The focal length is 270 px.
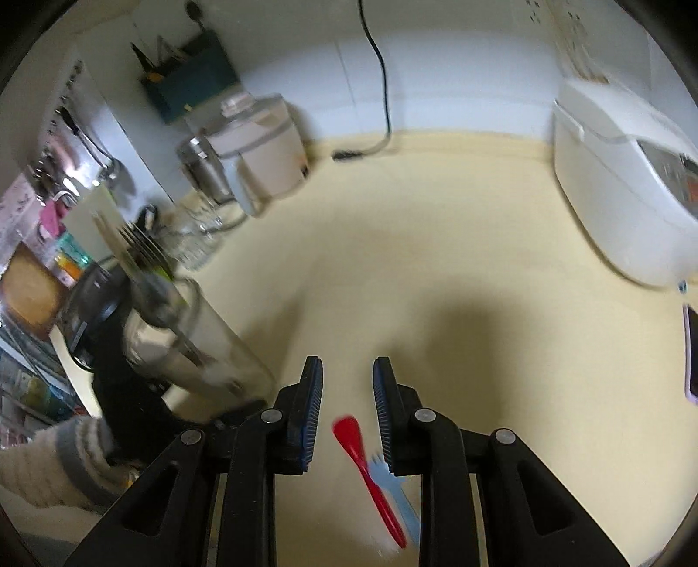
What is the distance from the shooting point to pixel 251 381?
0.23m

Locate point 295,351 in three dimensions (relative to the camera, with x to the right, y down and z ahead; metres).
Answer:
(-0.055, 0.060, 0.295)

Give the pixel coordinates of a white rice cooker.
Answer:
(623,191)

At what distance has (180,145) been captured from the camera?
18.56 inches

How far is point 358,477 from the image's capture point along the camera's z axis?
0.657 ft

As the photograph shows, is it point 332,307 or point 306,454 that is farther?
point 332,307

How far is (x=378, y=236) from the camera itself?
0.37 m

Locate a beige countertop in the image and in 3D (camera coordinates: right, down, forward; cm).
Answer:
(414,227), at (9.7, -9.9, 35.8)

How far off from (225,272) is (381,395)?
1.291ft

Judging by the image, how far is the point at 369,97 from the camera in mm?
419

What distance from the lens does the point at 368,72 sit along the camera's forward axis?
37.2 centimetres

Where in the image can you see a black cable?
[384,87]

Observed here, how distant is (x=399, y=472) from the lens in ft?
0.22

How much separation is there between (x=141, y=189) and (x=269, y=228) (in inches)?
17.62

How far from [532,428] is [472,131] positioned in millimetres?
511

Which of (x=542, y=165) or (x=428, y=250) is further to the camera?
(x=542, y=165)

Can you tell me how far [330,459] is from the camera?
21.6 centimetres

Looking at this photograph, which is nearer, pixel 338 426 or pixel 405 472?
pixel 405 472

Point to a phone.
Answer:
(691, 353)

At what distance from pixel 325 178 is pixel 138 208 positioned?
1.888 feet

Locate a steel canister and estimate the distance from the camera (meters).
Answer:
[204,170], 0.498 meters

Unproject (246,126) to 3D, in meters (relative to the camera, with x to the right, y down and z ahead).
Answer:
(-0.165, -0.288, 0.365)

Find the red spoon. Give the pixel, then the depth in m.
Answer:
(350,435), 0.225 m
